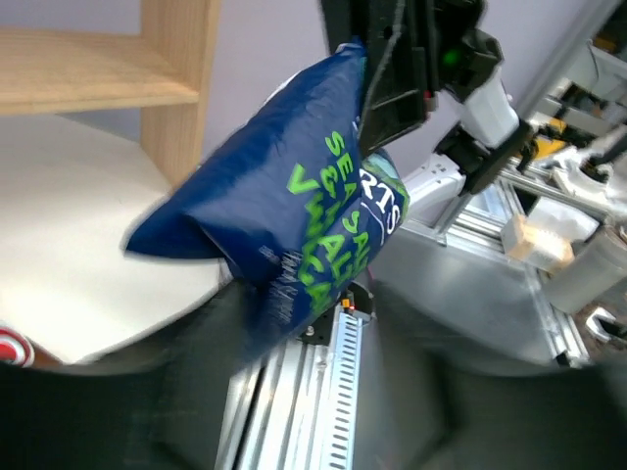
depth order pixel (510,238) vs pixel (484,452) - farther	pixel (510,238)
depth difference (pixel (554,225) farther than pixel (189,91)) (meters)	0.317
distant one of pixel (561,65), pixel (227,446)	pixel (561,65)
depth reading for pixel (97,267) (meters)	0.535
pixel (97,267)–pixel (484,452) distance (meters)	0.578
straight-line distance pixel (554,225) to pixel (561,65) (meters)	0.375
